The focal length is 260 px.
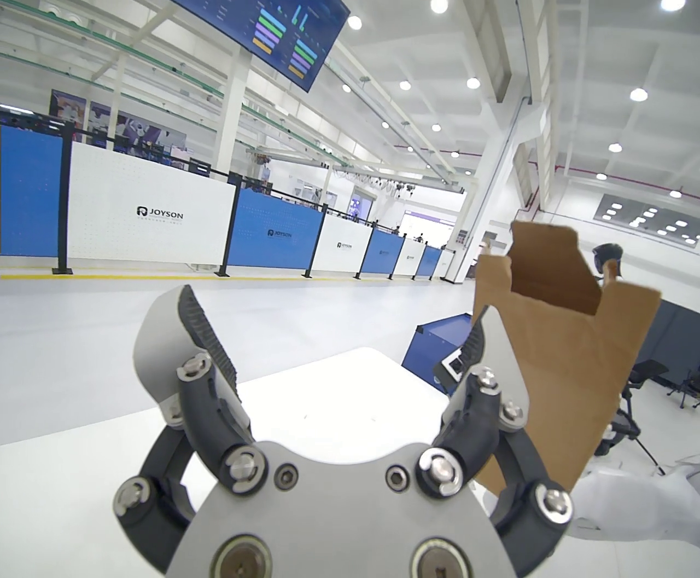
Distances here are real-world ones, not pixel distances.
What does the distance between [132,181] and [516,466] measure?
3051 mm

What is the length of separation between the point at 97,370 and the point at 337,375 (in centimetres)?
141.8

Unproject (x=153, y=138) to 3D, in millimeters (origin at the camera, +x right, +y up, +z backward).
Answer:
(-3618, 3051, -4832)

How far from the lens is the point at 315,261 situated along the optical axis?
4067 millimetres

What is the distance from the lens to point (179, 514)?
0.066 meters

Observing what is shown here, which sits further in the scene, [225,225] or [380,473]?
[225,225]

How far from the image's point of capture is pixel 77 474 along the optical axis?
0.300 metres

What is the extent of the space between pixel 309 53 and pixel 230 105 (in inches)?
39.85

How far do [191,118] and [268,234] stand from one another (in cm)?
372.4

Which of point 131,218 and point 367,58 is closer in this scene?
point 131,218

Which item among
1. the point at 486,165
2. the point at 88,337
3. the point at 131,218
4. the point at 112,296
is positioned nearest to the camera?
the point at 88,337

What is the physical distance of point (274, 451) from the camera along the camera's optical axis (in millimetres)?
63

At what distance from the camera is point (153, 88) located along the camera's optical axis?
4.754 meters

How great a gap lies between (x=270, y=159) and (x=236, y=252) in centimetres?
376.6

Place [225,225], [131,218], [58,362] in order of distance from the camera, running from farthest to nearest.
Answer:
[225,225] → [131,218] → [58,362]

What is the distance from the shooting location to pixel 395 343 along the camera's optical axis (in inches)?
108.69

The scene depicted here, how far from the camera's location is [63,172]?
6.175ft

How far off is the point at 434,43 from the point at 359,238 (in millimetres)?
3563

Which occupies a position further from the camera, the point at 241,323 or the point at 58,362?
the point at 241,323

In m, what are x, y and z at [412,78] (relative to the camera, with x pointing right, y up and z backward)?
(1.438, 4.353, -5.043)

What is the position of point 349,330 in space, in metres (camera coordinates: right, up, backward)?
(0.094, -0.361, -2.720)

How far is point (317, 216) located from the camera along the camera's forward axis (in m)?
3.748

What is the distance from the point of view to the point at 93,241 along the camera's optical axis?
2.204 m
